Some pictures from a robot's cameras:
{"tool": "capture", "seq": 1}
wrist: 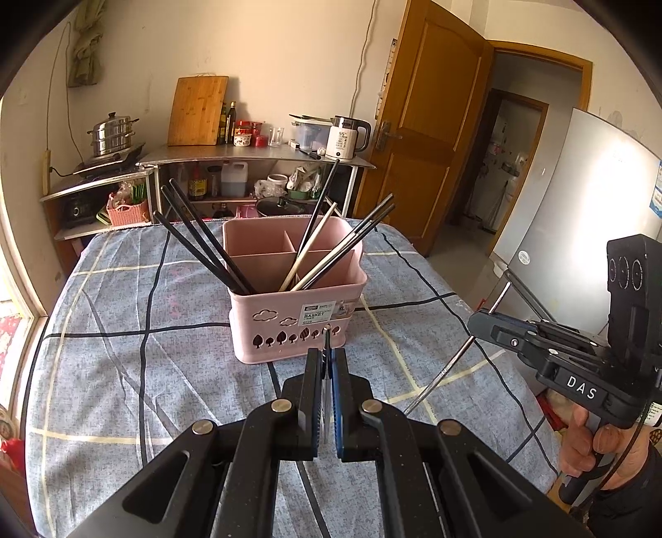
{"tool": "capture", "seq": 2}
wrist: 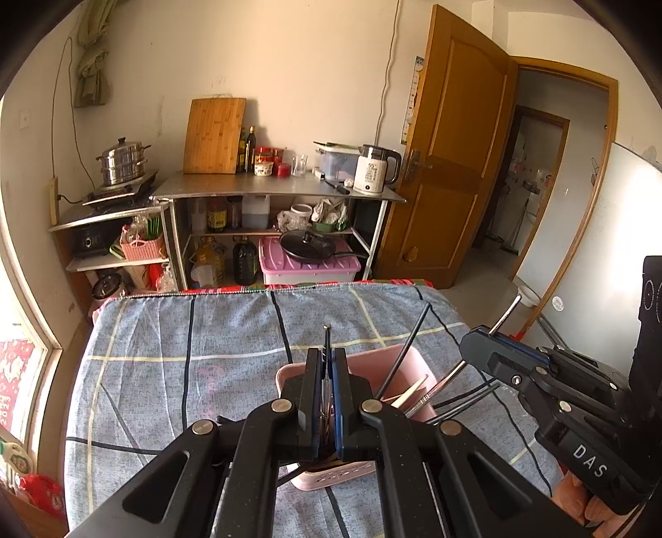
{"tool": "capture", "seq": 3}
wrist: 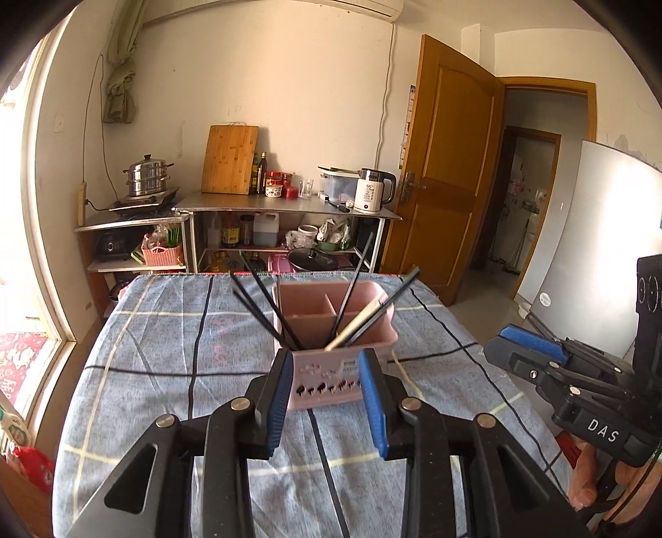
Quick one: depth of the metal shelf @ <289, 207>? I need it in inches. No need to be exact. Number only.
49
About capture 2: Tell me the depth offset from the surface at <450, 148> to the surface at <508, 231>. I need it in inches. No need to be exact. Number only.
72
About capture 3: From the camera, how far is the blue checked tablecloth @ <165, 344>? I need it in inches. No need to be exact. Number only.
14
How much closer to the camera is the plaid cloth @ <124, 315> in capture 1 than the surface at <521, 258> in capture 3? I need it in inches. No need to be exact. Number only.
113
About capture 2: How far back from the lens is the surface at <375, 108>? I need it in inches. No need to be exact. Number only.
49
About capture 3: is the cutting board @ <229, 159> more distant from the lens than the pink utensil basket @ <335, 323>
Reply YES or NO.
YES
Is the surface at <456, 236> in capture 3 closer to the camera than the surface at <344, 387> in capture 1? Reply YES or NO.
NO
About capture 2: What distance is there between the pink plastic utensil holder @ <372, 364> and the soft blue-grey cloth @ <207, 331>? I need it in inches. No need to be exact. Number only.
11
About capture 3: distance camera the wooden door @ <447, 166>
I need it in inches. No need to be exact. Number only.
53
